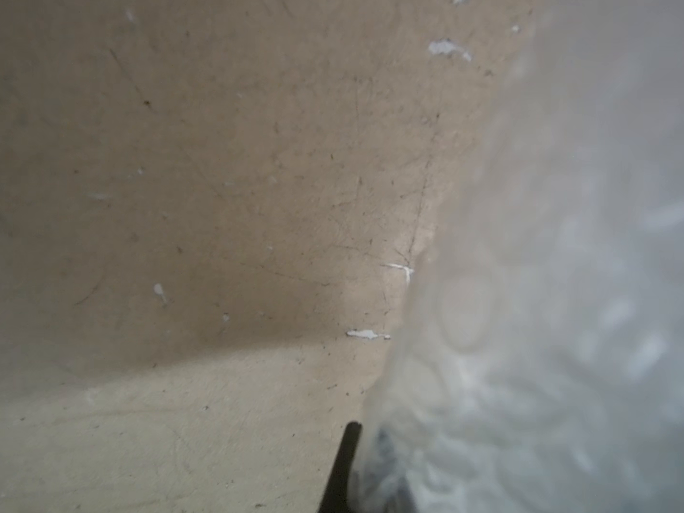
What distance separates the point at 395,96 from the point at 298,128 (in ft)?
0.09

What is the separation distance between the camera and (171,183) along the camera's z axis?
89 millimetres

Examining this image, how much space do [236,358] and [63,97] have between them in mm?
79

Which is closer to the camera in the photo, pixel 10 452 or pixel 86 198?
pixel 86 198

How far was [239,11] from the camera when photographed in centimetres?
7.8

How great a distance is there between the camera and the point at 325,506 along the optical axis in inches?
2.56

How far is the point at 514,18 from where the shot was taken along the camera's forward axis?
0.09m

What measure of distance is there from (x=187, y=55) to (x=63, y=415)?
0.11 m

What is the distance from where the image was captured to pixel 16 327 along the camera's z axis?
0.10 meters

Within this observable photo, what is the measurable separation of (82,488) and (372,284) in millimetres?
122

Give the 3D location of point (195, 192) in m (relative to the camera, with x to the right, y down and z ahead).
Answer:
(-0.039, -0.016, 0.090)

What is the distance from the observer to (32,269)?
9.1cm

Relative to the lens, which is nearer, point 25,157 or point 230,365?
point 25,157

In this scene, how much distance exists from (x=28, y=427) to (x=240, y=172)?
0.10 metres

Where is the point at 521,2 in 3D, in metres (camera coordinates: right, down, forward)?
(0.050, -0.066, 0.087)

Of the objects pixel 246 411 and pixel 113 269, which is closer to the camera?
pixel 113 269

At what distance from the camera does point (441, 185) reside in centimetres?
10.3

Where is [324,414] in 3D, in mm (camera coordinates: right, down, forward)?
(-7, 59, 129)

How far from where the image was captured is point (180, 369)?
10.9 cm

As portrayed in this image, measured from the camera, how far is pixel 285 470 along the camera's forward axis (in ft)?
0.45

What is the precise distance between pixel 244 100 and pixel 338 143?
0.085 feet
